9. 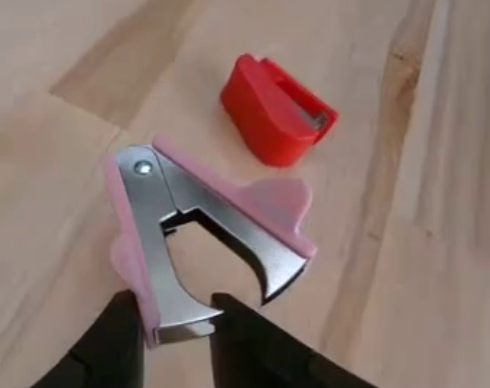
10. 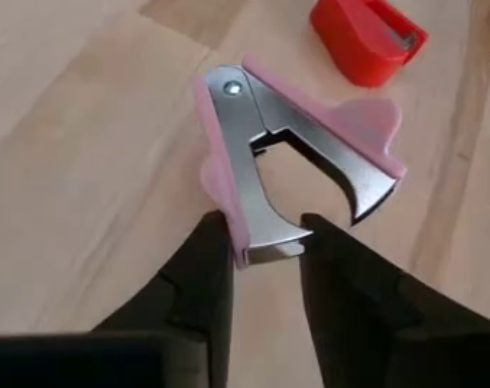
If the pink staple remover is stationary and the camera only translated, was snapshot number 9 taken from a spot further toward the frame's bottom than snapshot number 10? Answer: no
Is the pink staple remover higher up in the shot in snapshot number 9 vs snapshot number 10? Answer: no
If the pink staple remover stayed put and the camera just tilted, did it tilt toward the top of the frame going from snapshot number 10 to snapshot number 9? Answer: yes
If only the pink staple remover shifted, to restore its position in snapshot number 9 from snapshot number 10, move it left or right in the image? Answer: left
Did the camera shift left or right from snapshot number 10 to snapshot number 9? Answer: right
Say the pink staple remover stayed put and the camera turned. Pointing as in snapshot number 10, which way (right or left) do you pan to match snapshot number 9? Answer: right
